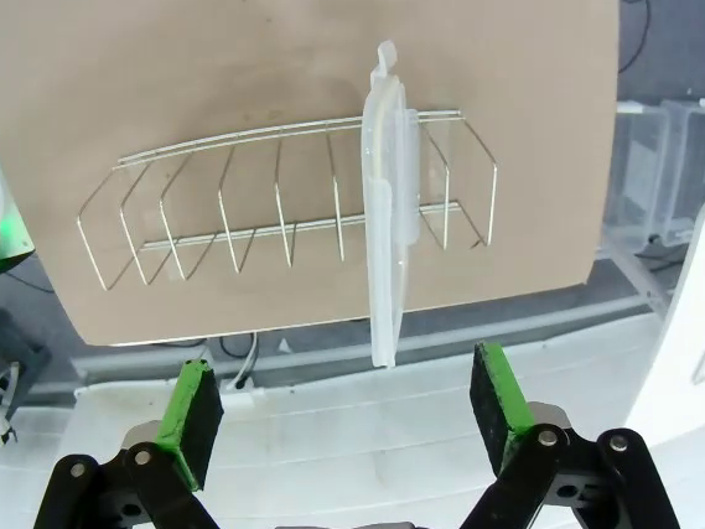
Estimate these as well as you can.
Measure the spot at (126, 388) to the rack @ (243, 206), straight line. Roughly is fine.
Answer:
roughly 159 centimeters
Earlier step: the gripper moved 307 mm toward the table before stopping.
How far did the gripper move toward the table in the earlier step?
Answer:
307 mm
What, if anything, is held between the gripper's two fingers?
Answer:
Nothing
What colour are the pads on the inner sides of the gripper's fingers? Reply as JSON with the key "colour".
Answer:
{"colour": "green"}
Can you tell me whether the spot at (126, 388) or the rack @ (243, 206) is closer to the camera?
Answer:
the rack @ (243, 206)
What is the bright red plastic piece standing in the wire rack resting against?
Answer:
The plastic piece standing in the wire rack is not red; it is a translucent white.
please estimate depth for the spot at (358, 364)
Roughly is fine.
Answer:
roughly 170 centimeters
